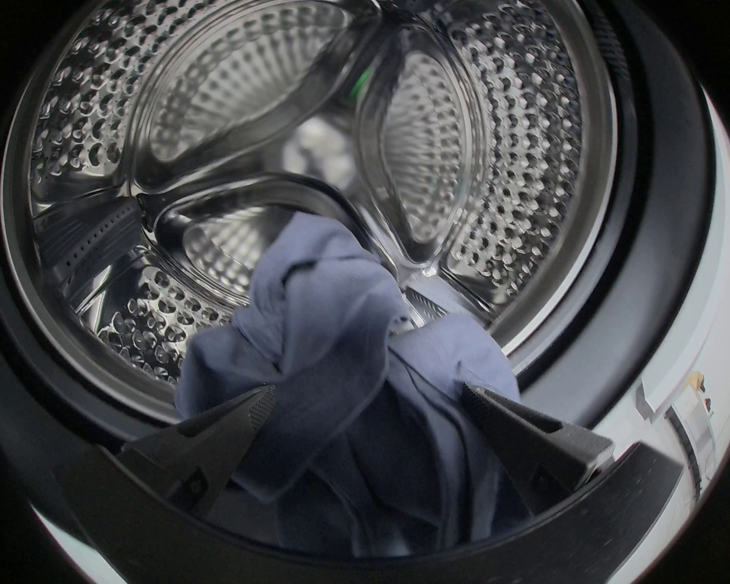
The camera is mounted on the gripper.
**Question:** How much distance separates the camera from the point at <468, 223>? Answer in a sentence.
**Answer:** Seen from the camera, the point at <468, 223> lies at a depth of 29.4 cm.

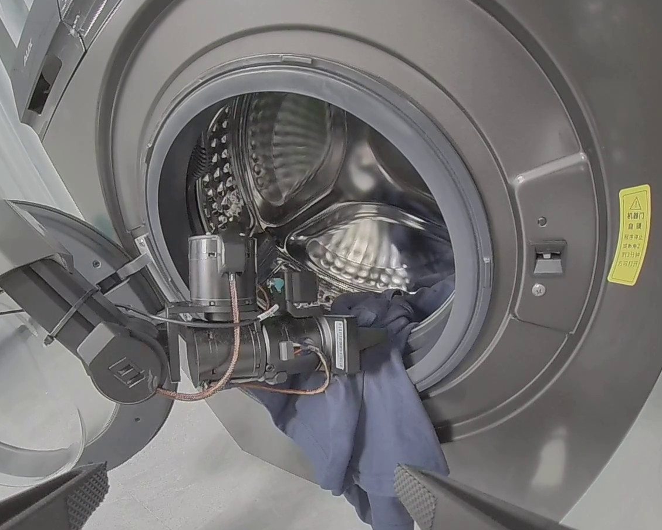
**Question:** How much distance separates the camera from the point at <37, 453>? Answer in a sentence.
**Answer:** Seen from the camera, the point at <37, 453> lies at a depth of 26.4 cm.

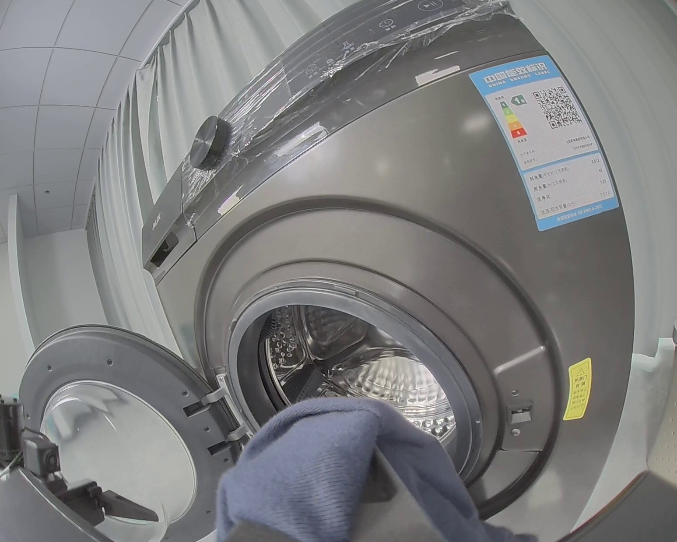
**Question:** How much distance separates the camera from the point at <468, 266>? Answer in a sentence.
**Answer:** Seen from the camera, the point at <468, 266> lies at a depth of 13.9 cm.

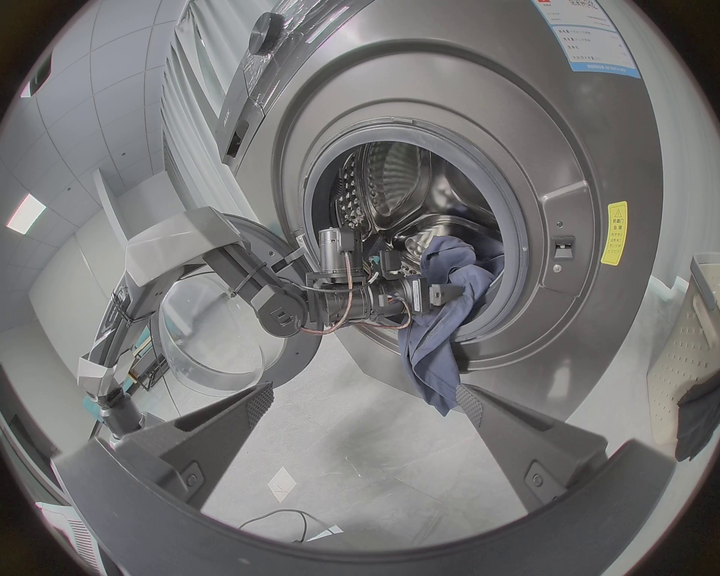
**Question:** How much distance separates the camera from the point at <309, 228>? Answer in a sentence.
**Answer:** Seen from the camera, the point at <309, 228> lies at a depth of 31.1 cm.

